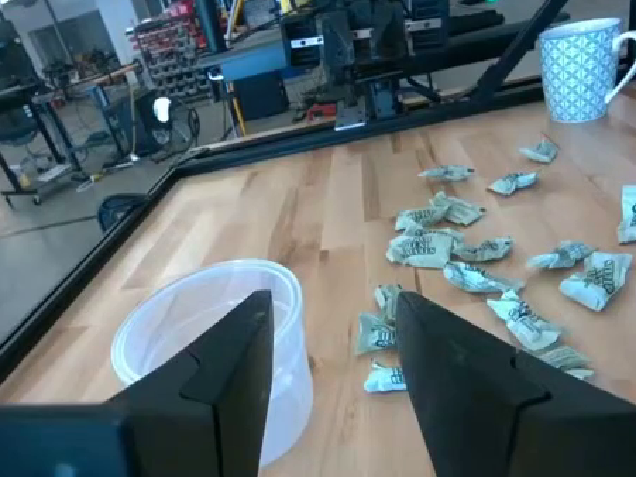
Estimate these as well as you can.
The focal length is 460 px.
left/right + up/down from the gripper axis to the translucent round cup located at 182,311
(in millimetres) Left: 71 millimetres / down: 69 millimetres.
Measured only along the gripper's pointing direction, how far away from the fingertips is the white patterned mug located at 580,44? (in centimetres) 35.6 centimetres.
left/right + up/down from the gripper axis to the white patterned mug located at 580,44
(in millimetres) Right: 252 millimetres / up: 75 millimetres.
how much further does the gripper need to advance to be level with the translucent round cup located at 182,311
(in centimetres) 11.9 centimetres.
